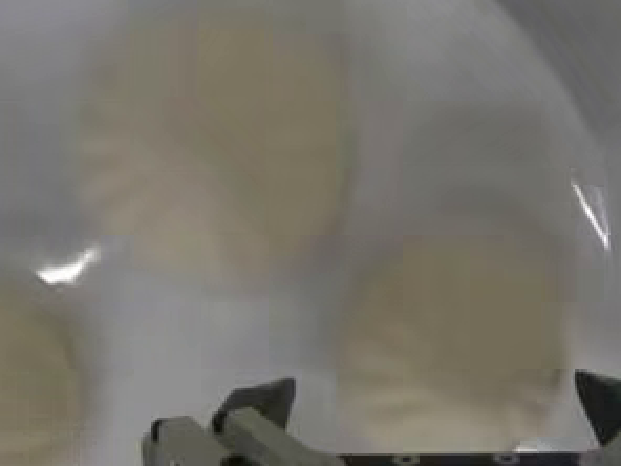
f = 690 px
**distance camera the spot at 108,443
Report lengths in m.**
approx. 0.246 metres

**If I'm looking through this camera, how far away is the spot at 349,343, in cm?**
approx. 24.0 centimetres

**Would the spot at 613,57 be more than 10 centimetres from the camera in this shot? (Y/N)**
Y

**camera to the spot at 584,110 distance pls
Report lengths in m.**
approx. 0.244 metres

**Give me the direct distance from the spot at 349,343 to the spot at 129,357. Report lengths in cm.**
approx. 7.4 centimetres

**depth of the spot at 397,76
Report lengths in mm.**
approx. 223 millimetres

